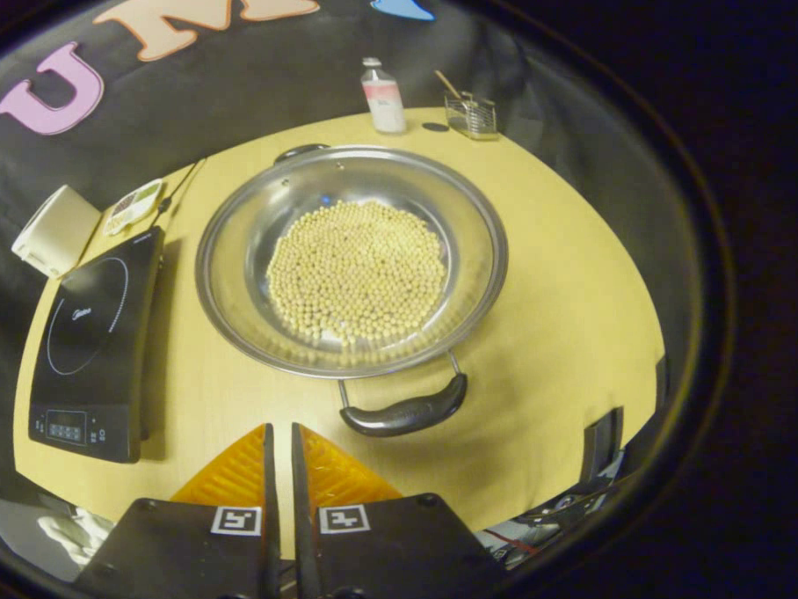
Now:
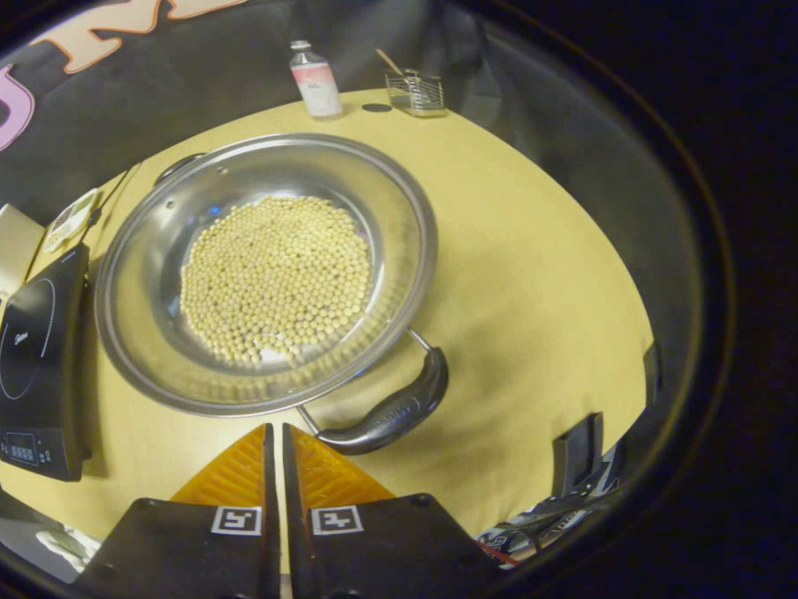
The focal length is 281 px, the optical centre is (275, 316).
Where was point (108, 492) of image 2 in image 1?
[161, 475]
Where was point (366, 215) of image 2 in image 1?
[441, 225]
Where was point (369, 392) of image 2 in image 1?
[443, 375]
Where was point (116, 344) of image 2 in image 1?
[218, 318]
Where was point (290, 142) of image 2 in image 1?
[377, 154]
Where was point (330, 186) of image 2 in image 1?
[409, 197]
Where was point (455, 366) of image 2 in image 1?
[511, 356]
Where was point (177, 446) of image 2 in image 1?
[255, 424]
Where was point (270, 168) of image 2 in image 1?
[356, 175]
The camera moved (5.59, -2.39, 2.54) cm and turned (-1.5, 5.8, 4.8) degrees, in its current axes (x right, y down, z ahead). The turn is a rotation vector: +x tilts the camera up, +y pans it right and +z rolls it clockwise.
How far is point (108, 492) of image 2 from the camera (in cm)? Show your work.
Match in image 1: (161, 475)
Lens distortion: too large to triangulate
Depth by eye ≈ 22.1 cm
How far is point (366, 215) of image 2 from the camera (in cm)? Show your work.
Match in image 1: (441, 225)
Lens distortion: too large to triangulate
Depth by eye ≈ 22.9 cm
